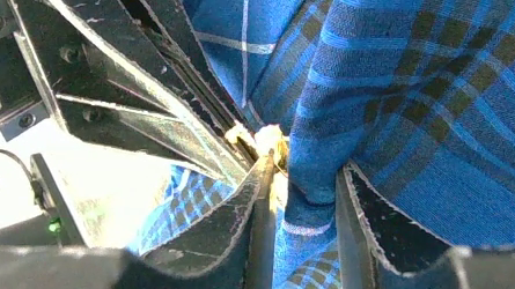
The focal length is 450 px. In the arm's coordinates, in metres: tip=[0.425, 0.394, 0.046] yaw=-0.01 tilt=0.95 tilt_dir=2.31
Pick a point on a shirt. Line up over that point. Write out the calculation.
Shirt: at (465, 58)
Spot straight below the gripper: (306, 168)
Offset right in the image ≈ 0.046 m
Offset up in the image ≈ 0.039 m
Image right, in the arm's axes = (cos(yaw), sin(yaw)) = (cos(-0.01), sin(-0.01)) = (1.000, -0.010)
Image up, in the arm's axes = (-sin(yaw), cos(yaw)) = (0.010, 1.000)
Move = offset right · image right + offset up · image up = 0.046 · (1.000, -0.010) + 0.039 · (0.010, 1.000) = (0.046, 0.039) m
New position = tip + move = (0.425, 0.394) + (0.046, 0.039) = (0.471, 0.433) m
Length of the move = √(0.046² + 0.039²) = 0.060 m
Lined up before the move (within 0.02 m)? 0.060 ≥ 0.02, so no
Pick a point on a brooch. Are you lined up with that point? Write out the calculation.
Brooch: at (265, 140)
Spot straight below the gripper: (306, 168)
Offset right in the image ≈ -0.021 m
Offset up in the image ≈ 0.006 m
Image right, in the arm's axes = (cos(yaw), sin(yaw)) = (cos(-0.01), sin(-0.01)) = (1.000, -0.010)
Image up, in the arm's axes = (-sin(yaw), cos(yaw)) = (0.010, 1.000)
Move = offset right · image right + offset up · image up = -0.021 · (1.000, -0.010) + 0.006 · (0.010, 1.000) = (-0.021, 0.006) m
New position = tip + move = (0.425, 0.394) + (-0.021, 0.006) = (0.404, 0.400) m
Length of the move = √((-0.021)² + 0.006²) = 0.022 m
Lined up (within 0.02 m)? 0.022 ≥ 0.02, so no
